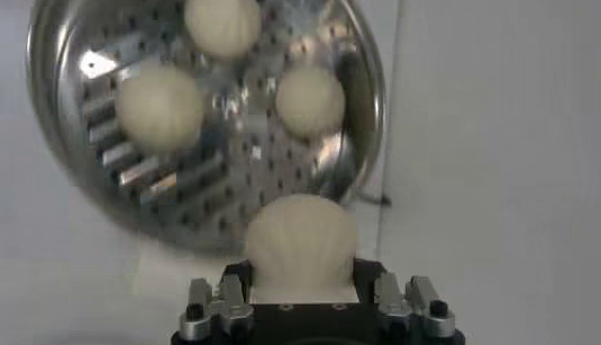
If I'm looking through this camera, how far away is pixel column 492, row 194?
Maybe 69.1 centimetres.
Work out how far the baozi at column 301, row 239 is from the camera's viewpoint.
Estimated at 22.4 centimetres.
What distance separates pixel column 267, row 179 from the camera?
It's 38.3 centimetres away.
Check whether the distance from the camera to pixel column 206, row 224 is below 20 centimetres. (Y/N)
N
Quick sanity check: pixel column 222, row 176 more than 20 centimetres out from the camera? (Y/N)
Y
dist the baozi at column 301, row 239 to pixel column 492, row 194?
They're about 58.5 centimetres apart.
